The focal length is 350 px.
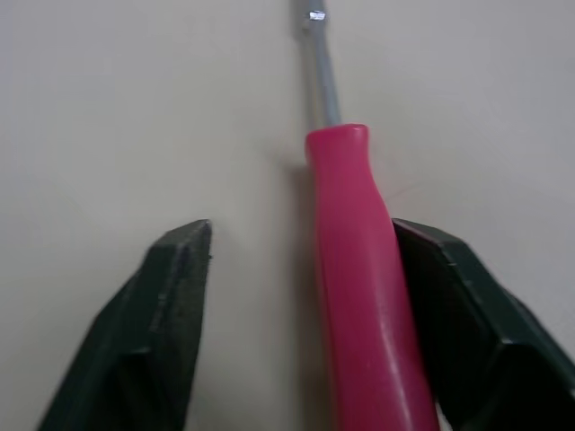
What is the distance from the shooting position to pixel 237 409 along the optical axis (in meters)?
0.083

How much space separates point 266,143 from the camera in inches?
4.47

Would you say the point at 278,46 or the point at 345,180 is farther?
the point at 278,46

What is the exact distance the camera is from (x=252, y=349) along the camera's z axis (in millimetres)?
88

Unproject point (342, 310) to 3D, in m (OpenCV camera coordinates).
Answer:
(0.012, 0.021, 0.077)

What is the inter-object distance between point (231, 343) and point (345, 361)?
31mm

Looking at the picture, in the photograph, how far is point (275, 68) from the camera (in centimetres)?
12.4

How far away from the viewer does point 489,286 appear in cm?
6.2

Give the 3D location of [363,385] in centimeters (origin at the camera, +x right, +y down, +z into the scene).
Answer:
(1.5, 3.4, 6.8)

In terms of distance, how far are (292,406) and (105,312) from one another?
0.049 metres

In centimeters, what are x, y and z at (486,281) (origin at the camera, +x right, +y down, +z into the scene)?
(3.6, 1.2, 6.3)

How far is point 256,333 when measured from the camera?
8.9 centimetres

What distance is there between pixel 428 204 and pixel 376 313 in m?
0.044

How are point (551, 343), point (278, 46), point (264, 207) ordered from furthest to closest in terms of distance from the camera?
point (278, 46) → point (264, 207) → point (551, 343)

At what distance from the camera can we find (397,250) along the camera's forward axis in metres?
0.083

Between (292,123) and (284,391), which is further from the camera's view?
(292,123)

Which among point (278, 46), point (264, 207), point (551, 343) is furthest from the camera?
point (278, 46)

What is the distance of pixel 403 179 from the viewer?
0.107 m

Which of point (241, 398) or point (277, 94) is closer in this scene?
point (241, 398)

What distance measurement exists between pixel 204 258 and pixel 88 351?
0.039 m

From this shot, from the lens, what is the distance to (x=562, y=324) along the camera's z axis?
8.8 centimetres

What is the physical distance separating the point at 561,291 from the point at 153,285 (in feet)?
0.336
